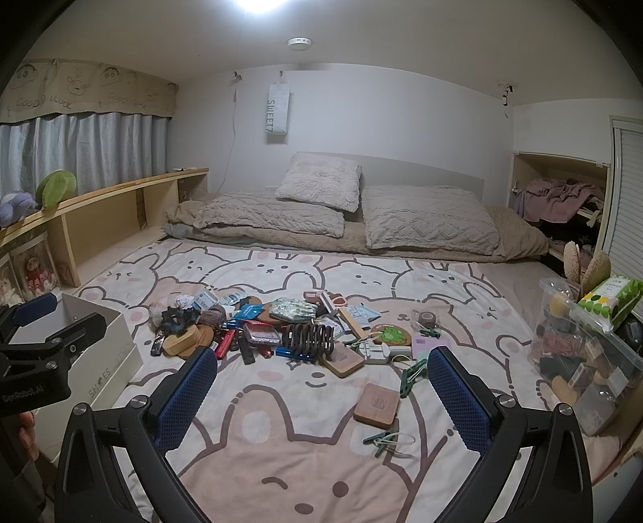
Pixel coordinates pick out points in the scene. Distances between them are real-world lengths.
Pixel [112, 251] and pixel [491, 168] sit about 209.6 cm from each other.
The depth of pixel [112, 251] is 79.2 cm.
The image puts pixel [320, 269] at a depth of 84.7 cm.
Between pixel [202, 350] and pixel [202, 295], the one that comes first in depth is pixel [202, 350].
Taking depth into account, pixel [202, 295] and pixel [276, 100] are 107.3 cm apart.
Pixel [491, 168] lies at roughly 119.1 cm from the camera.
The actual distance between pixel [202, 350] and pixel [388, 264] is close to 87.0 cm.
